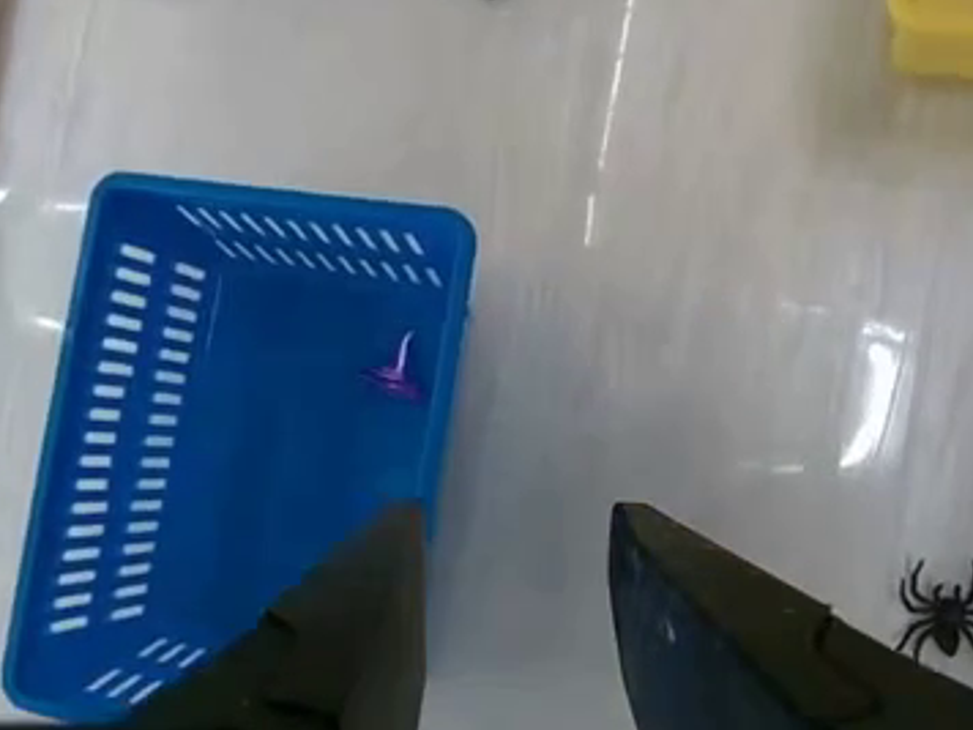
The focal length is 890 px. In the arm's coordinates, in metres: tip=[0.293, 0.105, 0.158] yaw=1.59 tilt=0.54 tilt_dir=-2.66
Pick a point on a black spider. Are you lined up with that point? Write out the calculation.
Black spider: pixel (952, 611)
Where the gripper would land: (616, 517)
Offset right in the image ≈ 0.090 m
Offset up in the image ≈ -0.026 m
Image right, in the arm's axes = (cos(yaw), sin(yaw)) = (cos(1.59), sin(1.59)) = (-0.019, 1.000)
Image up, in the arm's axes = (-sin(yaw), cos(yaw)) = (-1.000, -0.019)
Move = offset right × image right + offset up × image up = 0.090 × (-0.019, 1.000) + (-0.026) × (-1.000, -0.019) = (0.024, 0.090) m
Target = tip + move = (0.293, 0.105) + (0.024, 0.090) = (0.317, 0.195) m
Length of the move = √(0.024² + 0.090²) = 0.093 m
Lined up (within 0.02 m)? 0.093 ≥ 0.02, so no
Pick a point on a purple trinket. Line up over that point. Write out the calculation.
Purple trinket: pixel (397, 375)
Where the gripper would land: (616, 517)
Offset right in the image ≈ -0.066 m
Offset up in the image ≈ 0.043 m
Image right, in the arm's axes = (cos(yaw), sin(yaw)) = (cos(1.59), sin(1.59)) = (-0.019, 1.000)
Image up, in the arm's axes = (-sin(yaw), cos(yaw)) = (-1.000, -0.019)
Move = offset right × image right + offset up × image up = -0.066 × (-0.019, 1.000) + 0.043 × (-1.000, -0.019) = (-0.042, -0.067) m
Target = tip + move = (0.293, 0.105) + (-0.042, -0.067) = (0.251, 0.038) m
Length of the move = √((-0.042)² + (-0.067)²) = 0.079 m
Lined up already (within 0.02 m)? 0.079 ≥ 0.02, so no
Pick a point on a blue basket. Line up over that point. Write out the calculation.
Blue basket: pixel (228, 433)
Where the gripper would land: (616, 517)
Offset right in the image ≈ -0.127 m
Offset up in the image ≈ 0.026 m
Image right, in the arm's axes = (cos(yaw), sin(yaw)) = (cos(1.59), sin(1.59)) = (-0.019, 1.000)
Image up, in the arm's axes = (-sin(yaw), cos(yaw)) = (-1.000, -0.019)
Move = offset right × image right + offset up × image up = -0.127 × (-0.019, 1.000) + 0.026 × (-1.000, -0.019) = (-0.024, -0.127) m
Target = tip + move = (0.293, 0.105) + (-0.024, -0.127) = (0.269, -0.022) m
Length of the move = √((-0.024)² + (-0.127)²) = 0.129 m
Lined up already (within 0.02 m)? 0.129 ≥ 0.02, so no
